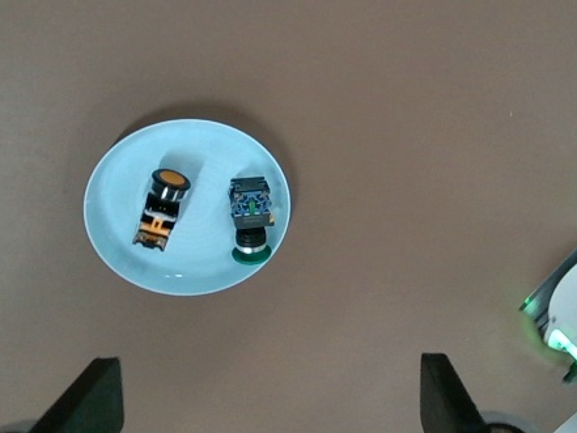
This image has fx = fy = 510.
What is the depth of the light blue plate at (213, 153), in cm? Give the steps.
Physical size ≈ 18.4 cm
Opposite edges: (84, 207), (289, 207)
Size in pixels = 289 − 84 = 205 px
Depth = focal length × physical size ÷ size in pixels = 510 × 18.4 ÷ 205 = 45.8 cm
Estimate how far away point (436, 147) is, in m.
0.507
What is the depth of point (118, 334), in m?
0.530
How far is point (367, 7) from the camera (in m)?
0.432
